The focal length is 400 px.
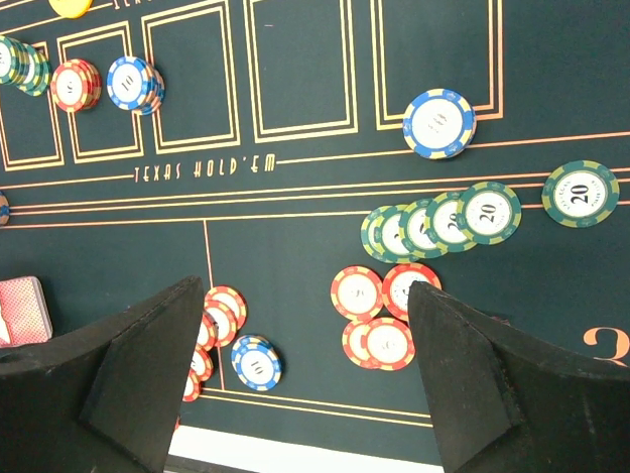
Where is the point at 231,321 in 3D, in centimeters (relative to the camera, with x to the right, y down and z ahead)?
(-6.8, 6.9, 32.2)

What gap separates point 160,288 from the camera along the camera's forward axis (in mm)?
348

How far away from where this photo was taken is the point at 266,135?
29.4 cm

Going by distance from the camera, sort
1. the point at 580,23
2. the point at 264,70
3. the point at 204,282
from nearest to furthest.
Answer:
the point at 580,23
the point at 264,70
the point at 204,282

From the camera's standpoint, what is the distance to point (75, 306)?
0.384 meters

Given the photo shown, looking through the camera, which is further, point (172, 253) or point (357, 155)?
point (172, 253)

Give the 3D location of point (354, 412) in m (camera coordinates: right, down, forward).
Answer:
(0.031, 0.137, 0.307)

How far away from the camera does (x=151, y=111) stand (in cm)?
32.0

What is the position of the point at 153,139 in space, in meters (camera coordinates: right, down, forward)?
(-0.133, -0.080, 0.326)

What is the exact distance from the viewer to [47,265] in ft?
1.271

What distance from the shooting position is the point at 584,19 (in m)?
0.223

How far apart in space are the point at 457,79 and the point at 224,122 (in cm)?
16.9

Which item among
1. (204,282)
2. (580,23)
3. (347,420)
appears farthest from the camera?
(204,282)

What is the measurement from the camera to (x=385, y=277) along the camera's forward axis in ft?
0.904

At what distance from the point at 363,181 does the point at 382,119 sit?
43 millimetres

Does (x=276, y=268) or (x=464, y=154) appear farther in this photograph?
(x=276, y=268)

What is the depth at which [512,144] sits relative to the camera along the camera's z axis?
244 millimetres

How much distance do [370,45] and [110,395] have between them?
254 mm

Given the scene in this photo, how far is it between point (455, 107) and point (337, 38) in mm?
97

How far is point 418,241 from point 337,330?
9.4 cm

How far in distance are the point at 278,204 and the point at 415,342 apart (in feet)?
0.602

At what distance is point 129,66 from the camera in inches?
11.95

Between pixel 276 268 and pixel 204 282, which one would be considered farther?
pixel 204 282
